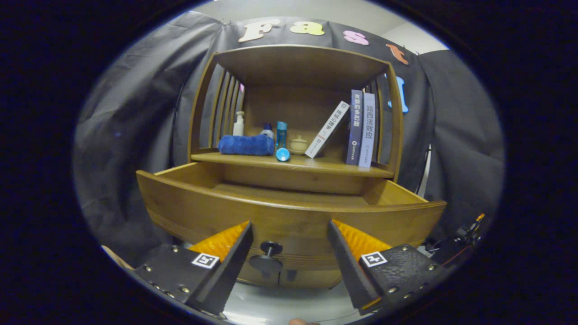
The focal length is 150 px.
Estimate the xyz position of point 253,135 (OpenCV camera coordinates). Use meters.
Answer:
(-0.184, -0.176, 0.644)

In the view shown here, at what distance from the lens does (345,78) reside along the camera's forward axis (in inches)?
17.22

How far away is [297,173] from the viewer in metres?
0.454

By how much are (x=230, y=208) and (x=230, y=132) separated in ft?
1.643

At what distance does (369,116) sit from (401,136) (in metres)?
0.114

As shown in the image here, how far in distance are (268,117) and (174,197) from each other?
57.3 centimetres

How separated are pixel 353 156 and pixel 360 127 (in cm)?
10.0

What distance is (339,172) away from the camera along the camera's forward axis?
0.315 metres

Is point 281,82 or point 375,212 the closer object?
point 375,212

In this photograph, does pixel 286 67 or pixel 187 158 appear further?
pixel 187 158

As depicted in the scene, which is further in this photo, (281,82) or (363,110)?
(281,82)

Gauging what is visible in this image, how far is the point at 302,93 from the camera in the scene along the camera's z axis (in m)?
0.597

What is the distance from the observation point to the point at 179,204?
15.1 cm

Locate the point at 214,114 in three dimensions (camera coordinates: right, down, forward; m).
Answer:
(-0.253, -0.199, 0.395)

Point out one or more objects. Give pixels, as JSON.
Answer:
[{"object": "knob", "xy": [269, 257]}]

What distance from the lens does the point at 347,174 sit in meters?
0.315

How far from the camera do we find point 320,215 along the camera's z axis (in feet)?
0.470

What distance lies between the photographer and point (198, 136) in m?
0.346
